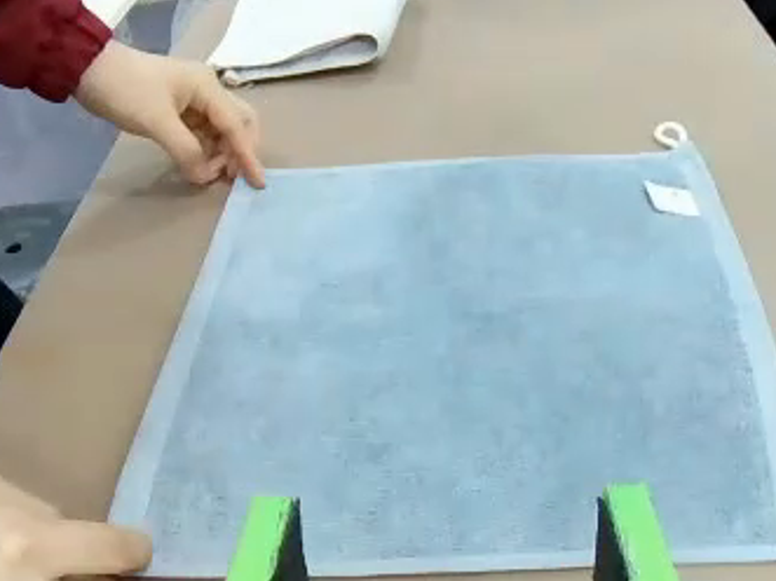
Q: How far from the camera would you say the light blue towel at pixel (434, 350) is?
A: Approximately 0.474 m.
Q: For my lab report, what is the width of the light blue towel at pixel (434, 350)?
A: Best guess: 0.352 m.
